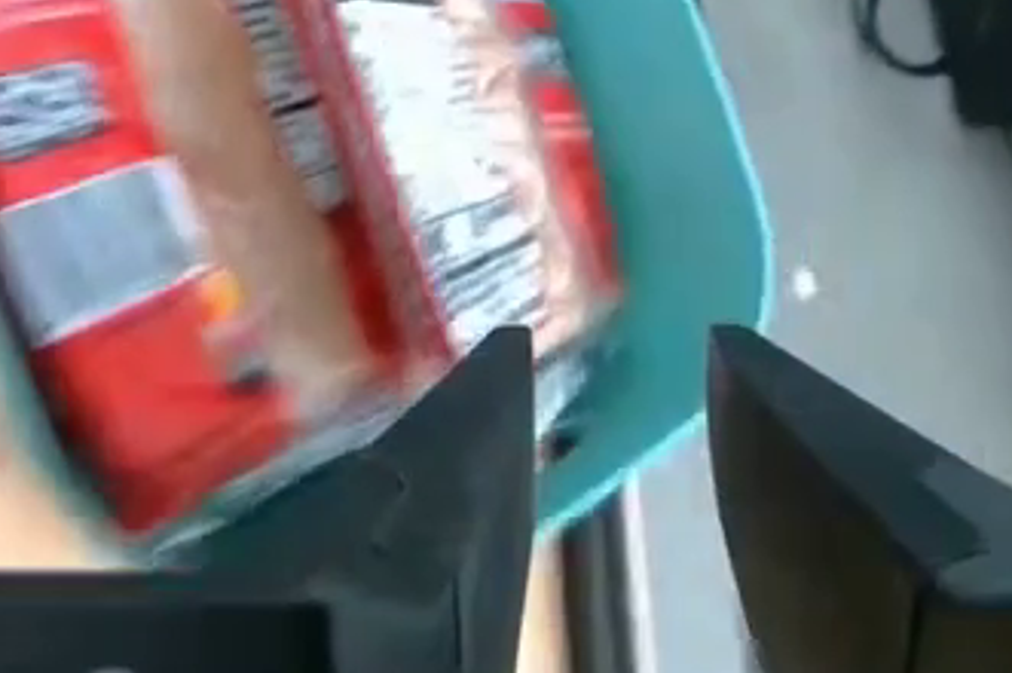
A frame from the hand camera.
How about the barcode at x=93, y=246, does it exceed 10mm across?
Yes

